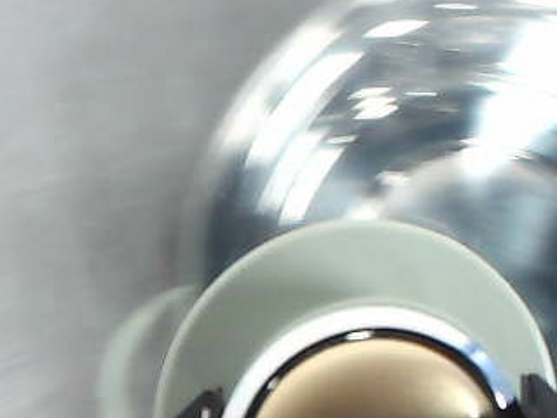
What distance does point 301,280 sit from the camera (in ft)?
0.429

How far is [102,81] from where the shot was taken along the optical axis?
450 mm

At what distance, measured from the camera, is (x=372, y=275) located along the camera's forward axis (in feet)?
0.423

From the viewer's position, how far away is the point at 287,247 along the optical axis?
13.5cm

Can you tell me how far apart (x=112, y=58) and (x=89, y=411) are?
188mm

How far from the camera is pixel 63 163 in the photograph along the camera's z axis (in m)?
0.444

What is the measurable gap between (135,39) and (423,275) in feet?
1.158

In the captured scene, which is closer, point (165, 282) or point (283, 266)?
point (283, 266)

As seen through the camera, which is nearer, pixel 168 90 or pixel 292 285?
pixel 292 285

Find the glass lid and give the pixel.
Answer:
[49,130]

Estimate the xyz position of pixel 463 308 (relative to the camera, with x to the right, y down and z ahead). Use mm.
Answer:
(32, 17, 134)

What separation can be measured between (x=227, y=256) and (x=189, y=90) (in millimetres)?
179

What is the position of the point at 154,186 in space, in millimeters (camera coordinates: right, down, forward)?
(-66, -12, 438)

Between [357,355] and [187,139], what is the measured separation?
340mm

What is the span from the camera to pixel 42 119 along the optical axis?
1.474ft

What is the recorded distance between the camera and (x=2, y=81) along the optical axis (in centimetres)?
45.5

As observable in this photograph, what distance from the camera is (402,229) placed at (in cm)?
13.5

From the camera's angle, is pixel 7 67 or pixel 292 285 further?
pixel 7 67
